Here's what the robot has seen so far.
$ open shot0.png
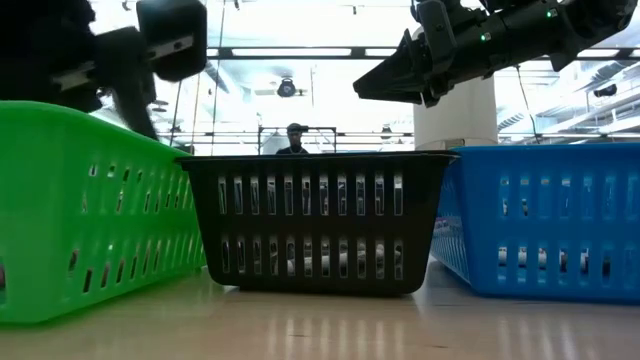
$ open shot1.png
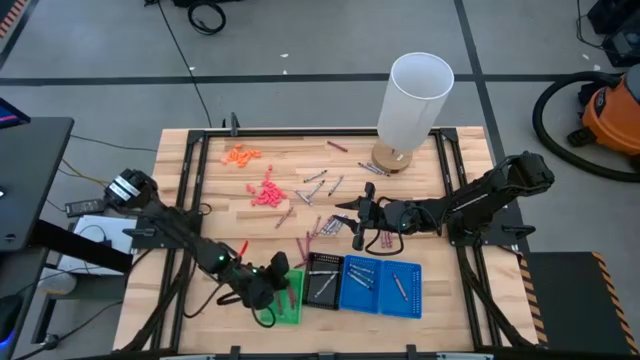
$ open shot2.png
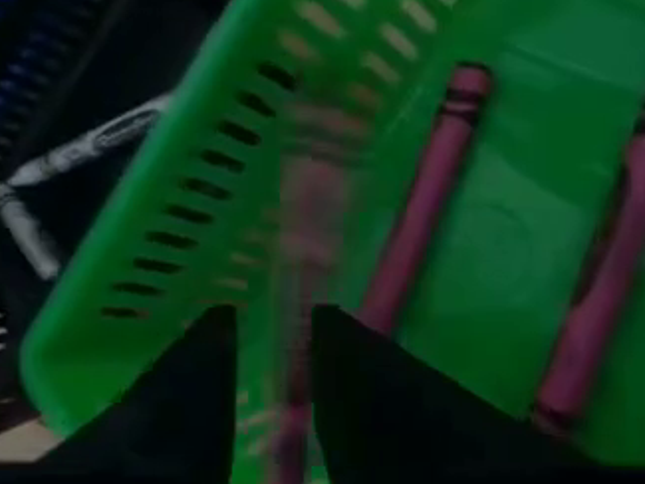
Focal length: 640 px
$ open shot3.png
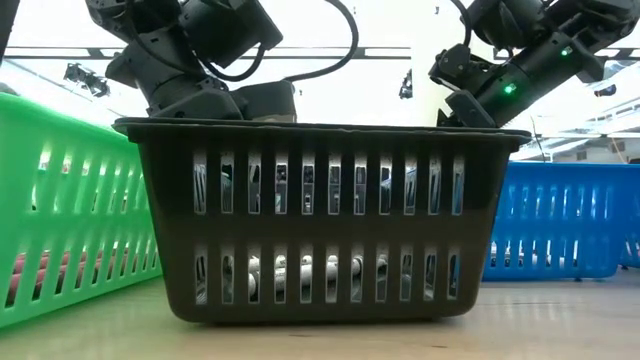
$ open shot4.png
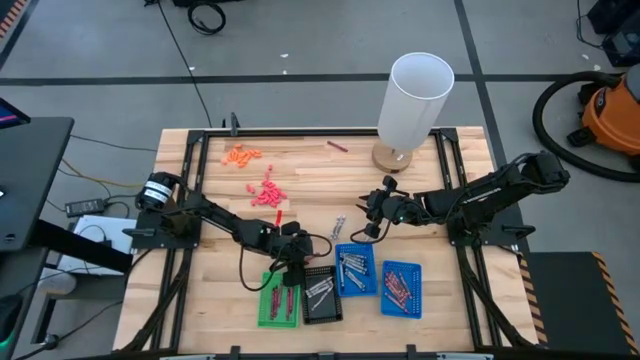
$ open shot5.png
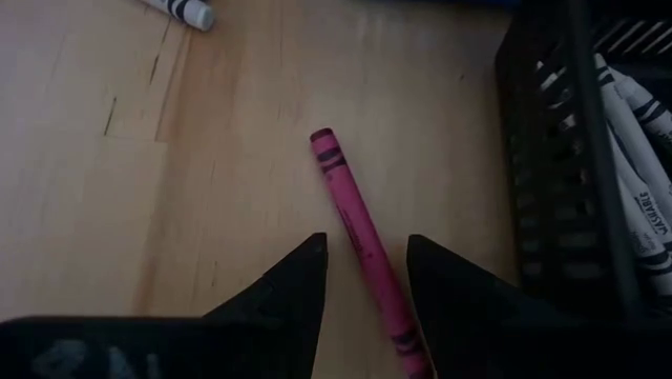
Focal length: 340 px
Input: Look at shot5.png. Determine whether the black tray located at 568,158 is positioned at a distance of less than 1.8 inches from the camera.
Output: No
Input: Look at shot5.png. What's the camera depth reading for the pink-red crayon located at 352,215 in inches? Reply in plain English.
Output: It's about 4.2 inches away.
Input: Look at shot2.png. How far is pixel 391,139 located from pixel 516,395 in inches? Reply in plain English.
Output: ~2.5 inches
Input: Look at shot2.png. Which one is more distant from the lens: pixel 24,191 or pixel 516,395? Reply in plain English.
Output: Pixel 24,191 is the farther one.
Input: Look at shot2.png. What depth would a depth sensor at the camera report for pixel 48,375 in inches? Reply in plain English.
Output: Approximately 5.2 inches.
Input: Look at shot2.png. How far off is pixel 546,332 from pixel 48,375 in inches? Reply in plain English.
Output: 4.1 inches or so.
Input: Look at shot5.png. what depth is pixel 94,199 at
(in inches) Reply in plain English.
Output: That's 4.2 inches.
